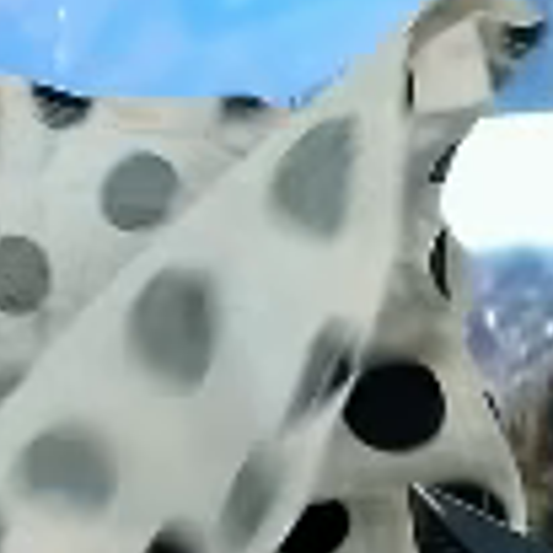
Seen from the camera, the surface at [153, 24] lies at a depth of 46 centimetres.
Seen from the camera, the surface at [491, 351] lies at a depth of 40 centimetres.
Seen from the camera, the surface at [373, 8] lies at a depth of 45 centimetres.
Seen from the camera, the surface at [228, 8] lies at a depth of 46 centimetres.
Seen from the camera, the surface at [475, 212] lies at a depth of 42 centimetres.
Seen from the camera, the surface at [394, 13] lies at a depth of 44 centimetres.
